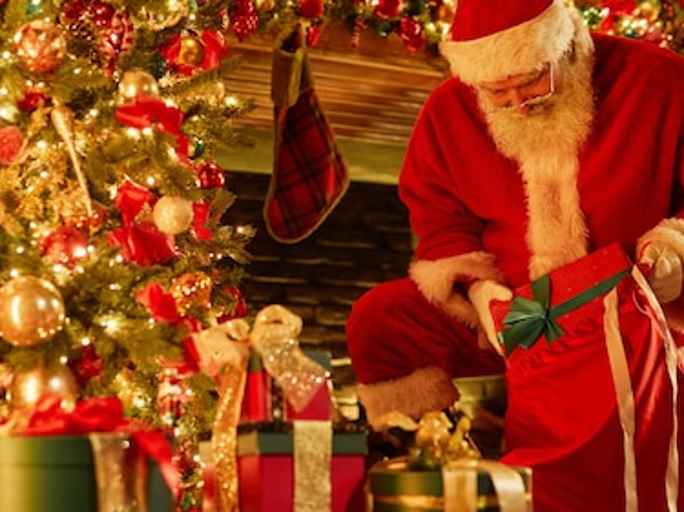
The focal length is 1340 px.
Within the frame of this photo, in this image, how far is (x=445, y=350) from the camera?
2.81m

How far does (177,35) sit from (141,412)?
2.73ft

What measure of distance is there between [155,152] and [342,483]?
74 cm

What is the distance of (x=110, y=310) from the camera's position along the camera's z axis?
7.16 feet

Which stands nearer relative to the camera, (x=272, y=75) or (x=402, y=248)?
(x=272, y=75)

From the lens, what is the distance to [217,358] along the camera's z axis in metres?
1.88

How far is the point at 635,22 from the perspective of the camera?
457 centimetres

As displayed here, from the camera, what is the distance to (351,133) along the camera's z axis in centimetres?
458

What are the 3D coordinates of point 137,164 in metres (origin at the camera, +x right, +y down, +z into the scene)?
(-0.36, -0.16, 2.37)

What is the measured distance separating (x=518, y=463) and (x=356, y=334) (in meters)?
0.56

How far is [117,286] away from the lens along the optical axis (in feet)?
7.17

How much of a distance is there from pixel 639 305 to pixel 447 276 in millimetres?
448

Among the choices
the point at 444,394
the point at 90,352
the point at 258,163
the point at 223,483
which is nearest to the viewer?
the point at 223,483

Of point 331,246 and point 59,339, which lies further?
point 331,246

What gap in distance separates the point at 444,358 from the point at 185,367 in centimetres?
74

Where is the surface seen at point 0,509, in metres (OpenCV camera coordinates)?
(-0.40, 0.30, 1.56)

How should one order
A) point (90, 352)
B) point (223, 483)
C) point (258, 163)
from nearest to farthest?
point (223, 483)
point (90, 352)
point (258, 163)

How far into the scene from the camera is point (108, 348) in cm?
213

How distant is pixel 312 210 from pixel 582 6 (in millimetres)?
1228

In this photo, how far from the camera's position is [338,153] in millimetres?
3929

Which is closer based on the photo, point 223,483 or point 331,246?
point 223,483

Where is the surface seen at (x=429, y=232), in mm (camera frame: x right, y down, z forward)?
(185, -50, 2837)

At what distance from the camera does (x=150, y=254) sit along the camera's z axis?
2.35 m
